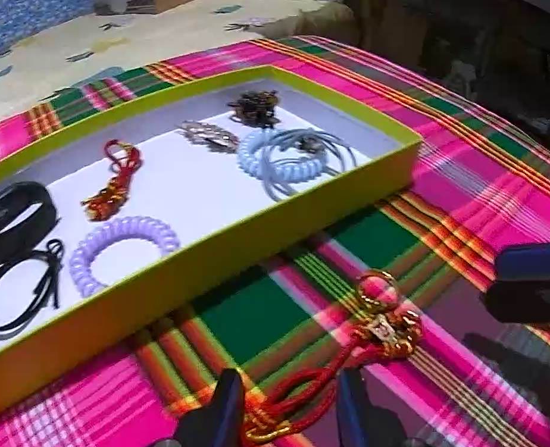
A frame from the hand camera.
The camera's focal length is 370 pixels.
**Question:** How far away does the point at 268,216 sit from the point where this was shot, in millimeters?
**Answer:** 145 millimeters

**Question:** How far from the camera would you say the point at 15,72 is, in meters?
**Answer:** 0.770 meters

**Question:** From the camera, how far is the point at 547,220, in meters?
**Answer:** 0.202 meters

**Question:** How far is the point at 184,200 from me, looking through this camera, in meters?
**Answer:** 0.195 meters

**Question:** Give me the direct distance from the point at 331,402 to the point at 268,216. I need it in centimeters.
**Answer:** 7.4 centimeters

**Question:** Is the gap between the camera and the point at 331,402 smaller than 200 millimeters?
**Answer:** yes

